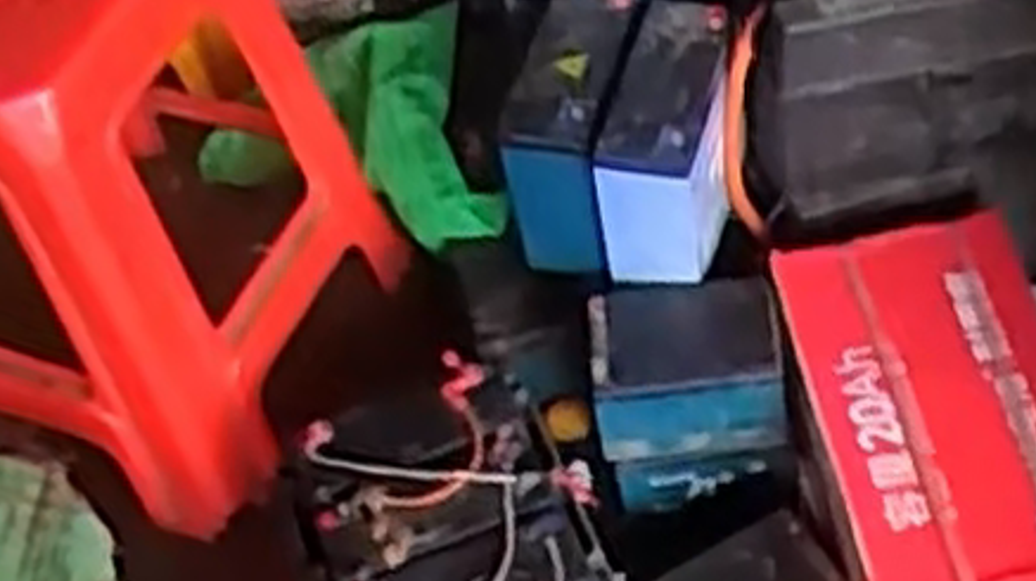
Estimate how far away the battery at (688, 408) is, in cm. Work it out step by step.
Edges: (677, 285), (677, 508)
Physical size ≈ 18.4 cm
Apparent size = 508 - 285 = 223 px
Focal length ≈ 1730 px
Depth = focal length · physical size / apparent size = 1730 · 18.4 / 223 = 142.7 cm
